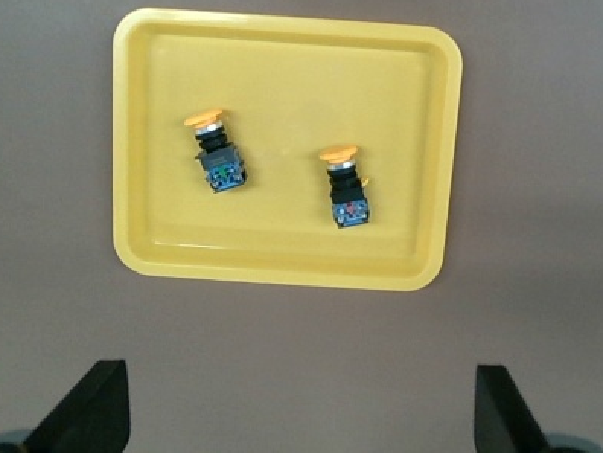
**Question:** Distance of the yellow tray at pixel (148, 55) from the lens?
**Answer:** 0.587 m

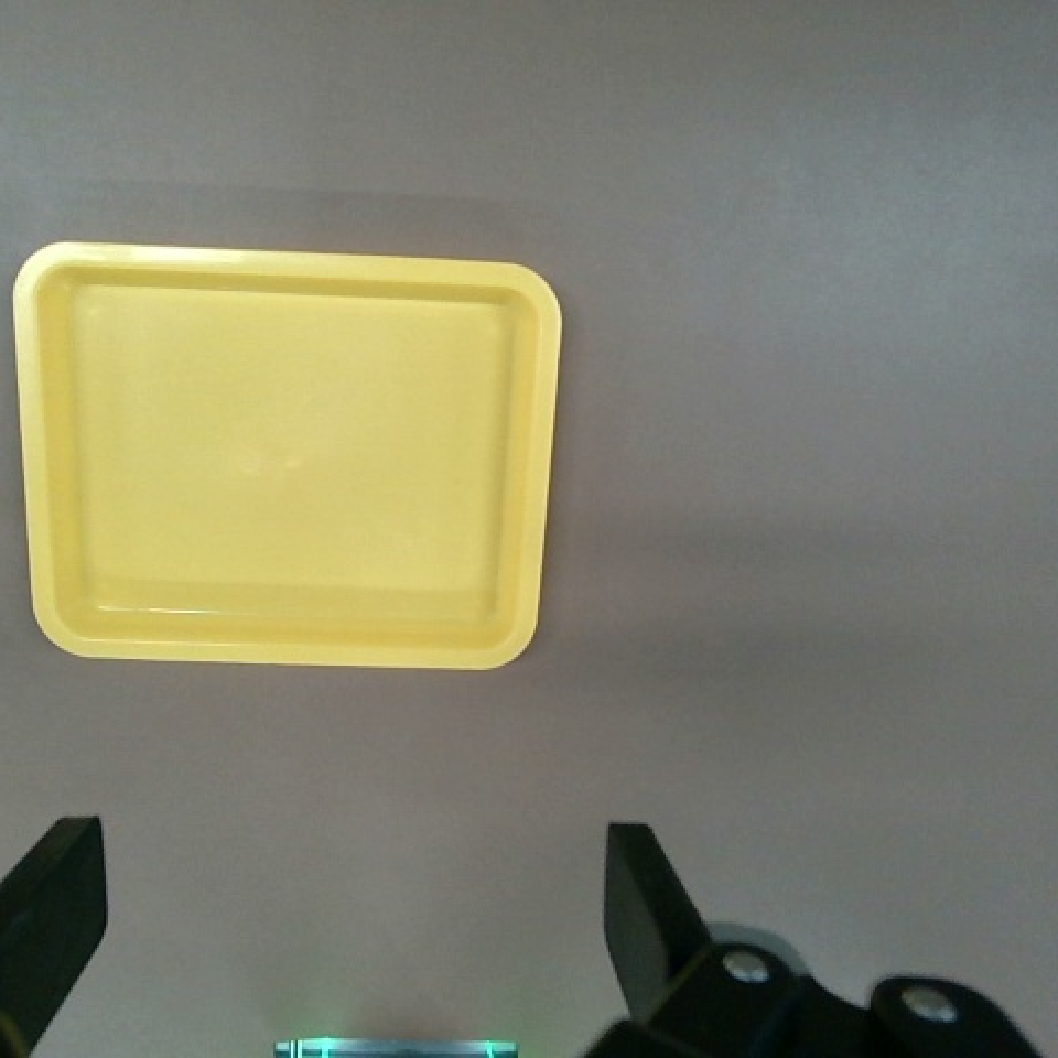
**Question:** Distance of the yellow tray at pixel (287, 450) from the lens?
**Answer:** 0.568 m

